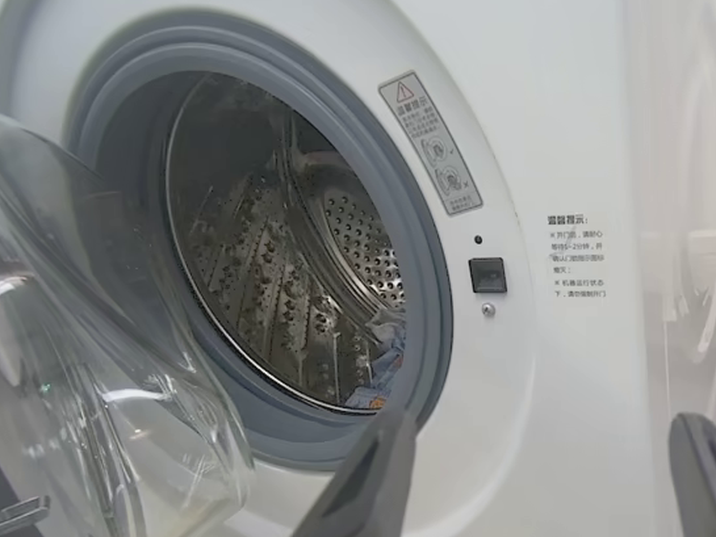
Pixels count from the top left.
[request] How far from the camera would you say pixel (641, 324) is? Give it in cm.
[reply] 32.9 centimeters or so.
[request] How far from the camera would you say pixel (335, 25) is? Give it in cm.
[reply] Close to 39.9 centimeters.
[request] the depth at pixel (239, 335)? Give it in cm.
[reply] Approximately 69.8 centimeters.
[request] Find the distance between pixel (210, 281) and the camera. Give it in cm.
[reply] About 75.1 centimeters.
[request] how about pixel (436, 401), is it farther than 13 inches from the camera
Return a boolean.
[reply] True
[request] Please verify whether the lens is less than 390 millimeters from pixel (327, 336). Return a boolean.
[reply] False
